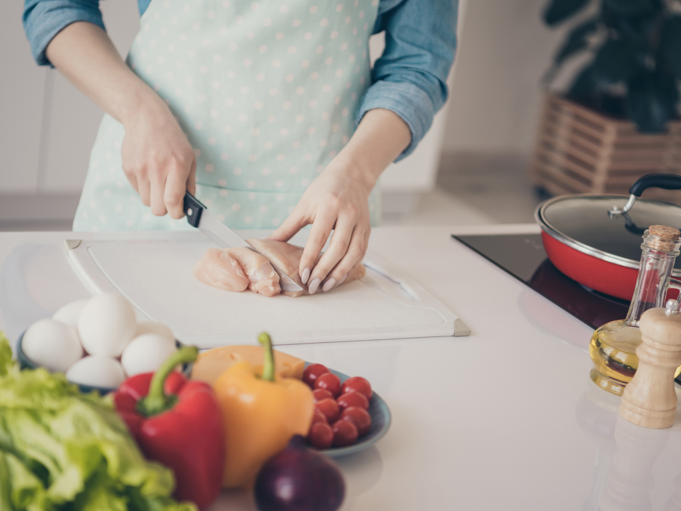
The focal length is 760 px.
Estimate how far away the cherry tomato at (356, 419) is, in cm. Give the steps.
Opposite edges: (345, 408), (369, 429)
Actual span: about 2.6 cm
Apparent span = sqrt((369 - 345)^2 + (429 - 408)^2) = 32 px
Distance = focal length * actual span / apparent span = 760 * 2.6 / 32 = 61.8 cm
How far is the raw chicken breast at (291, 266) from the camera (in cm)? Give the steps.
Opposite edges: (246, 240), (365, 274)
Actual span: about 15.8 cm
Apparent span = sqrt((365 - 246)^2 + (274 - 240)^2) = 124 px
Distance = focal length * actual span / apparent span = 760 * 15.8 / 124 = 96.8 cm
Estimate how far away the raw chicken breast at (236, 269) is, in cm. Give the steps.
Opposite edges: (195, 265), (279, 276)
Actual span: about 10.4 cm
Apparent span = sqrt((279 - 195)^2 + (276 - 265)^2) = 85 px
Distance = focal length * actual span / apparent span = 760 * 10.4 / 85 = 93.0 cm
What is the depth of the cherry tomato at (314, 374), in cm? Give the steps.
Opposite edges: (323, 365), (306, 383)
Actual span: about 2.2 cm
Apparent span = sqrt((323 - 306)^2 + (383 - 365)^2) = 25 px
Distance = focal length * actual span / apparent span = 760 * 2.2 / 25 = 66.9 cm
